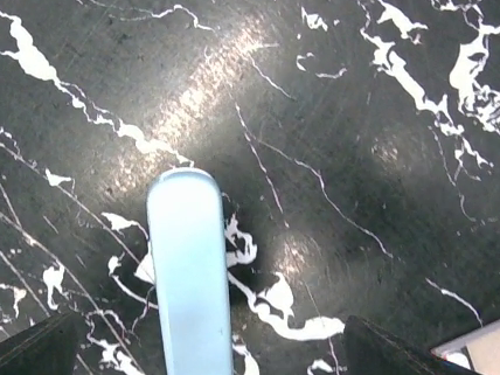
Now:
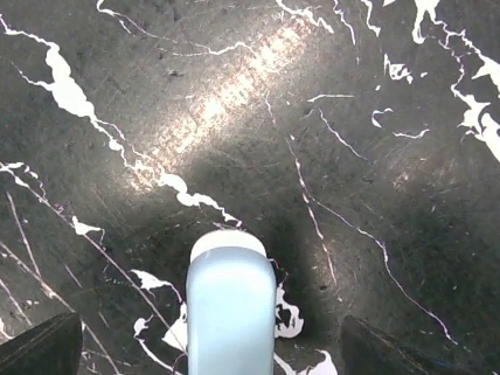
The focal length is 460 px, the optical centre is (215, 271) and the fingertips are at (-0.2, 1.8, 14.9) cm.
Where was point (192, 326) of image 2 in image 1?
[152, 244]
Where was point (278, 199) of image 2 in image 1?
[224, 139]
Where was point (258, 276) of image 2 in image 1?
[206, 189]
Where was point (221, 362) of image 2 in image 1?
[181, 275]
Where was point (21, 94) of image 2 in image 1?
out of view
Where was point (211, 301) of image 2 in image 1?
[166, 216]
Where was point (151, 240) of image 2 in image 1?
[116, 184]
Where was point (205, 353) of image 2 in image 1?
[166, 267]
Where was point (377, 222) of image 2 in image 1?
[311, 153]
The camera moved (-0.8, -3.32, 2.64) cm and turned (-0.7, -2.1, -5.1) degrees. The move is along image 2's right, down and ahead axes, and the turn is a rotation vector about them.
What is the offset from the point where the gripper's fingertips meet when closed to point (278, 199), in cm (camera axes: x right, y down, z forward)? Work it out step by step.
In image 1: (224, 139)
Lens distortion: small
With the camera's turn undone = (224, 139) rotated by (0.7, 2.1, 5.1) degrees = (253, 135)
Disparity in y = 135 − 199 = -64 px
Pixels from centre = 135 − 271 = -136 px
Depth = (focal length × move down − pixels from centre × move ahead) ÷ disparity = (460 × (-3.32) − (-136) × 2.64) ÷ (-64) = (-1527.2 − (-359.04)) ÷ (-64) = -1168.16 ÷ (-64) = 18.3 cm
Right of the camera = (x − centre x) × depth ÷ focal length = (278 − 215) × 18.3 ÷ 460 = 2.5 cm
Down from the camera = (y − centre y) × depth ÷ focal length = (199 − 271) × 18.3 ÷ 460 = -2.9 cm
From the fingertips = (right, down, depth) − fingertips = (2.5, -2.9, 18.3) − (-0.2, 1.8, 14.9) = (2.7, -4.7, 3.4) cm
Would closing now pinch that exact spot? no
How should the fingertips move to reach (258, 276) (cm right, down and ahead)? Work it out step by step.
In image 1: (206, 189)
Lens distortion: small
With the camera's turn undone = (206, 189) rotated by (0.7, 2.1, 5.1) degrees = (230, 183)
Disparity in y = 183 − 276 = -93 px
Pixels from centre = 183 − 271 = -88 px
Depth = (focal length × move down − pixels from centre × move ahead) ÷ disparity = (460 × (-3.32) − (-88) × 2.64) ÷ (-93) = (-1527.2 − (-232.32)) ÷ (-93) = -1294.88 ÷ (-93) = 13.9 cm
Right of the camera = (x − centre x) × depth ÷ focal length = (258 − 215) × 13.9 ÷ 460 = 1.3 cm
Down from the camera = (y − centre y) × depth ÷ focal length = (276 − 271) × 13.9 ÷ 460 = 0.2 cm
From the fingertips = (right, down, depth) − fingertips = (1.3, 0.2, 13.9) − (-0.2, 1.8, 14.9) = (1.5, -1.6, -1.0) cm
Would closing now pinch that exact spot? maybe
